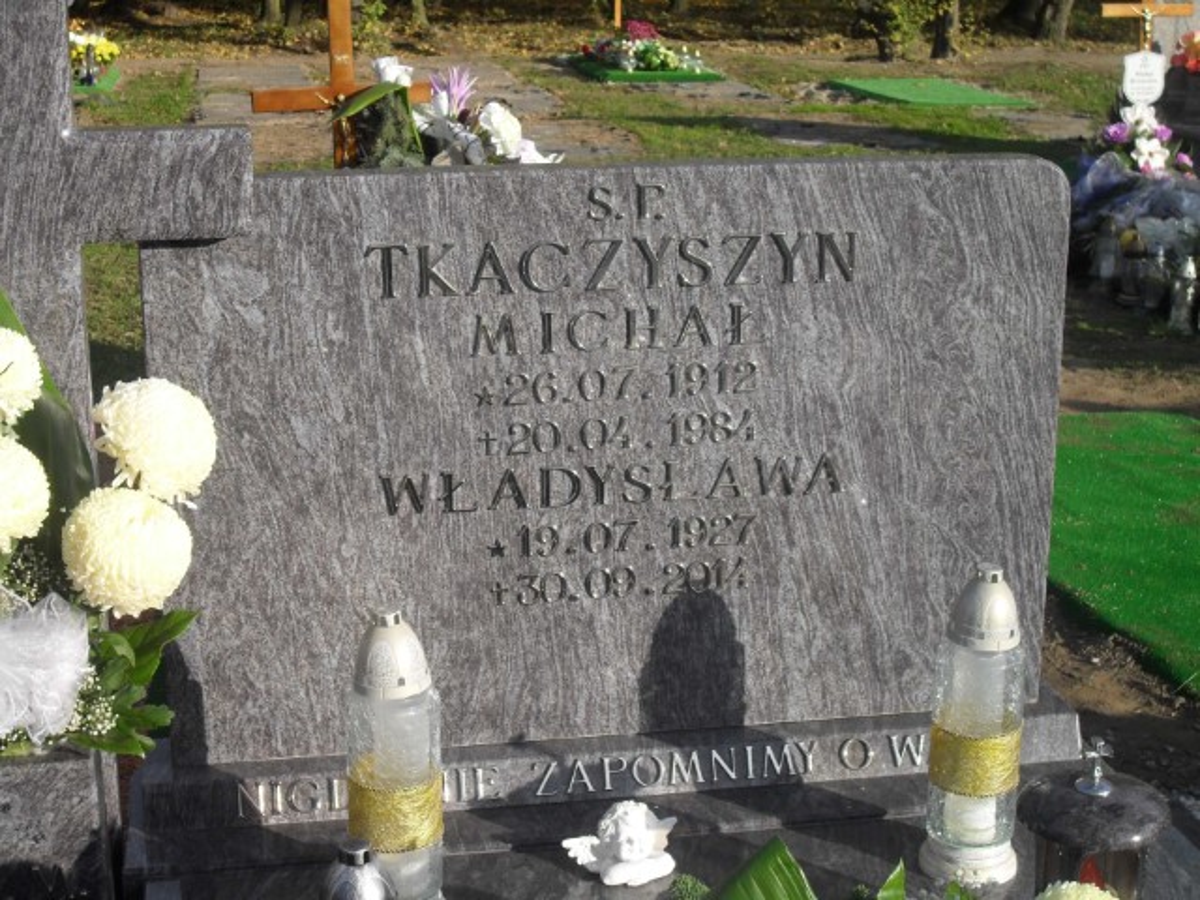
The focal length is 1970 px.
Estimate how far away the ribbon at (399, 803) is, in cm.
204.7
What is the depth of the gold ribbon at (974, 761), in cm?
218.0
